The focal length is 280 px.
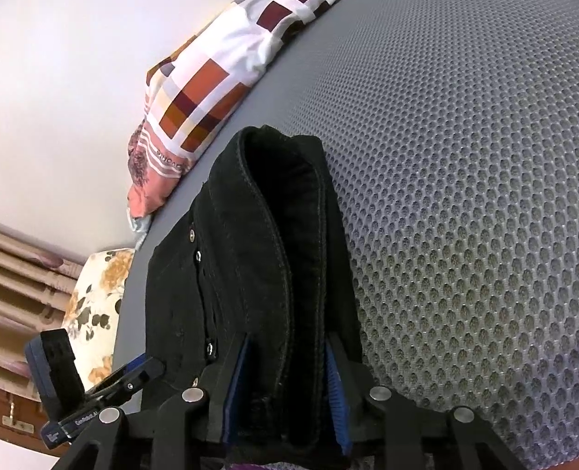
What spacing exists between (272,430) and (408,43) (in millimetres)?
266

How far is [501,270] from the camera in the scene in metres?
0.083

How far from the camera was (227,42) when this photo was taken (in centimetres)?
39.6

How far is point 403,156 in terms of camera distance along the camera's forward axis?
5.64 inches

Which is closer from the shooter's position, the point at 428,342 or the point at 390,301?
the point at 428,342

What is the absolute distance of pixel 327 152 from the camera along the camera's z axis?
19.9 centimetres

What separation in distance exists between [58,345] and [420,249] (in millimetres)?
339

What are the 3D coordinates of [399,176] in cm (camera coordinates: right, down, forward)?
(5.8, -3.2, 13.9)

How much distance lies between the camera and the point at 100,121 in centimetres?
61.3

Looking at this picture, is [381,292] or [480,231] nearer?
[480,231]

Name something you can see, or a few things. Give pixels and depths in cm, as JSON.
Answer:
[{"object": "pants", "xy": [271, 241], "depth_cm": 12.0}, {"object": "floral cushion", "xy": [98, 306], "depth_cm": 81.8}]

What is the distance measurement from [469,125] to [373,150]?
63 millimetres

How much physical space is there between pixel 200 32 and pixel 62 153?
0.586m

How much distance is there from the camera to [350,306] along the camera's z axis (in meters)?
0.123

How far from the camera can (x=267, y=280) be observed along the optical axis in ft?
0.381

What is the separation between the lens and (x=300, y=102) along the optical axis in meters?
0.276

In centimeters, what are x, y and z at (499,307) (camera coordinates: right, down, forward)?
(7.5, 2.3, 7.8)

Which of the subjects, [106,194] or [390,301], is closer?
[390,301]
